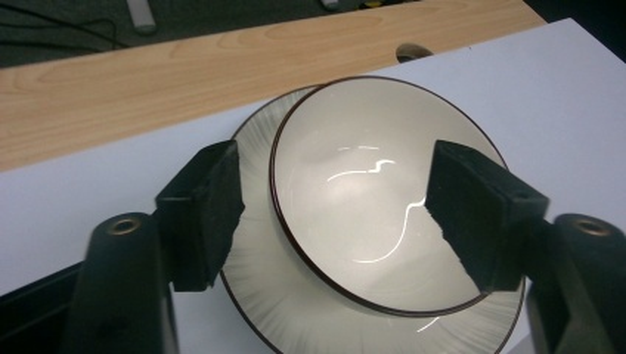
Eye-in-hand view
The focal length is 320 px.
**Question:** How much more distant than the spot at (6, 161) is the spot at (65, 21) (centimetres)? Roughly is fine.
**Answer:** 90 cm.

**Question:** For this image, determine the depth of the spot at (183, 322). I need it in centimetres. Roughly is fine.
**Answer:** 16 cm.

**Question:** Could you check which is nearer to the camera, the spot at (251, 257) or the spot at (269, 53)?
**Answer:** The spot at (251, 257).

